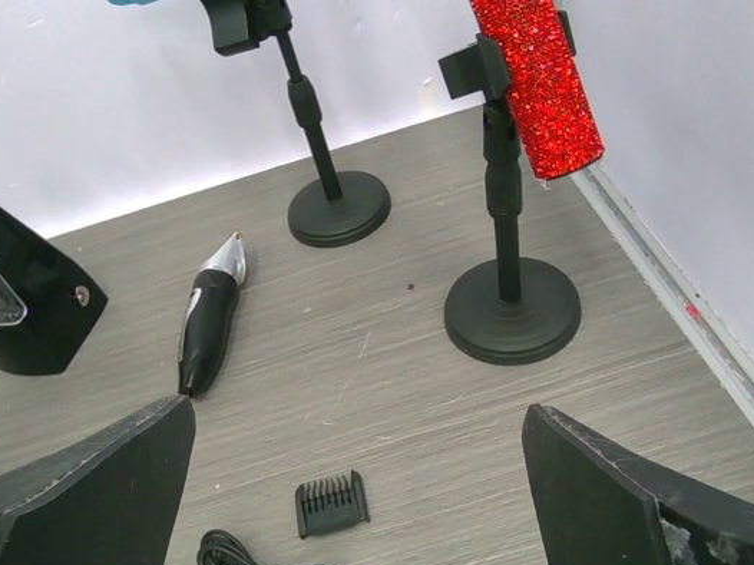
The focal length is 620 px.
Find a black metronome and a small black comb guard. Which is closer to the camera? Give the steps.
Black metronome: pixel (25, 300), depth ≈ 55.5 cm
Small black comb guard: pixel (328, 501), depth ≈ 43.3 cm
Compare the depths: 43.3 < 55.5
Closer: small black comb guard
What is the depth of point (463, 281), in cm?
53.0
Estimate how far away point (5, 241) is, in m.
0.540
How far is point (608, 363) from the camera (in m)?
0.464
